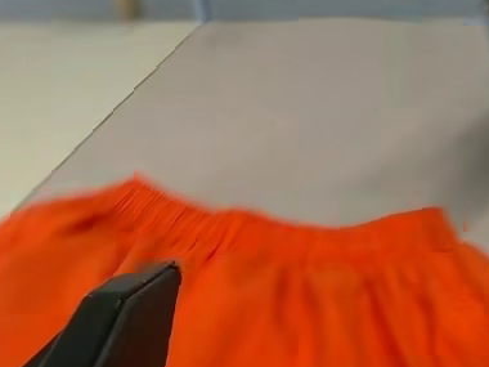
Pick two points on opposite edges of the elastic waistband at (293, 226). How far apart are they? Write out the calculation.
Physical size ≈ 21.3 cm
Endpoints: (108, 207), (452, 244)
Size in pixels = sqrt((452 - 108)^2 + (244 - 207)^2) = 346 px
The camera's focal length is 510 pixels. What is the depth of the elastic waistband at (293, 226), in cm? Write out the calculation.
Depth = focal length * physical size / size in pixels = 510 * 21.3 / 346 = 31.4 cm
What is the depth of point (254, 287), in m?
0.263
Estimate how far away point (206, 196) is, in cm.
37.0
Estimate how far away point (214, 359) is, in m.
0.227
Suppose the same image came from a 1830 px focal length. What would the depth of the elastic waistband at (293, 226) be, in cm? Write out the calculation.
Depth = focal length * physical size / size in pixels = 1830 * 21.3 / 346 = 112.7 cm
